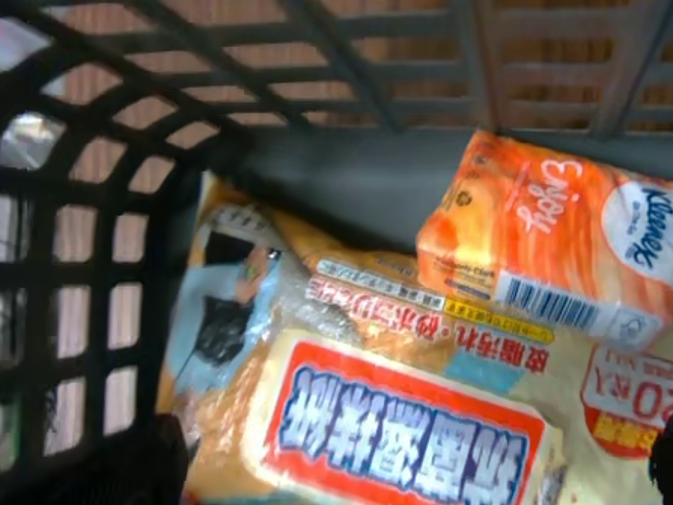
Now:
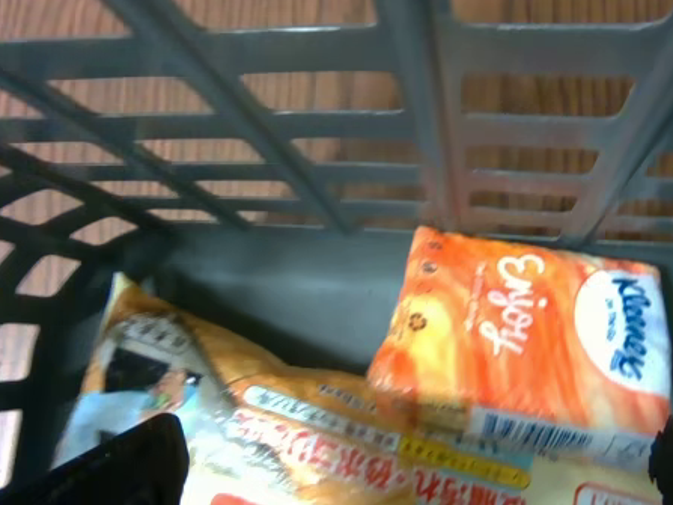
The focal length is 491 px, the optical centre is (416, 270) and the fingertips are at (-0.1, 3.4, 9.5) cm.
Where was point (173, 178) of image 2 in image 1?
[250, 82]
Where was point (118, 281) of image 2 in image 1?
[206, 177]
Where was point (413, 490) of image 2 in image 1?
[455, 341]
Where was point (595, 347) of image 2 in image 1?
[615, 237]
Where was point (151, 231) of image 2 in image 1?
[229, 136]
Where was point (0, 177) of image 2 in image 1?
[115, 85]
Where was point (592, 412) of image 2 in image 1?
[602, 287]
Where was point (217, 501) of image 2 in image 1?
[299, 347]
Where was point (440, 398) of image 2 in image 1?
[474, 261]
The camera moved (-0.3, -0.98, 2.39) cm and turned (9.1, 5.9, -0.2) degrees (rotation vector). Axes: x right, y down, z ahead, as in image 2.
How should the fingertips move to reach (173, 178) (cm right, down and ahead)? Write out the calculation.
Same point in image 1: (250, 82)
Lens distortion: small
With the camera's turn undone = (250, 82) rotated by (-9.1, -5.9, 0.2) degrees = (201, 161)
Parallax in x = 201 - 173 = 28 px
Pixels from centre = 201 - 416 = -215 px
Depth = (focal length * move right - pixels from centre * move ahead) / parallax = (491 * (-0.3) - (-215) * 2.39) / 28 = (-147.3 - (-513.85)) / 28 = 366.55 / 28 = 13.1 cm
Right of the camera = (x - centre x) * depth / focal length = (173 - 416) * 13.1 / 491 = -6.5 cm
Down from the camera = (y - centre y) * depth / focal length = (178 - 270) * 13.1 / 491 = -2.5 cm
Offset = (right, down, depth) - fingertips = (-6.5, -2.5, 13.1) - (-0.1, 3.4, 9.5) = (-6.4, -5.9, 3.6) cm
Between the fingers? no
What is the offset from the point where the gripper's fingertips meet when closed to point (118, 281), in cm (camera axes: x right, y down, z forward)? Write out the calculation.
Same point in image 1: (206, 177)
Lens distortion: small
With the camera's turn undone = (206, 177) rotated by (-9.1, -5.9, 0.2) degrees = (148, 253)
Parallax in x = 148 - 118 = 30 px
Pixels from centre = 148 - 416 = -268 px
Depth = (focal length * move right - pixels from centre * move ahead) / parallax = (491 * (-0.3) - (-268) * 2.39) / 30 = (-147.3 - (-640.52)) / 30 = 493.22 / 30 = 16.4 cm
Right of the camera = (x - centre x) * depth / focal length = (118 - 416) * 16.4 / 491 = -10.0 cm
Down from the camera = (y - centre y) * depth / focal length = (281 - 270) * 16.4 / 491 = 0.4 cm
Offset = (right, down, depth) - fingertips = (-10.0, 0.4, 16.4) - (-0.1, 3.4, 9.5) = (-9.9, -3.0, 6.9) cm
Between the fingers? no
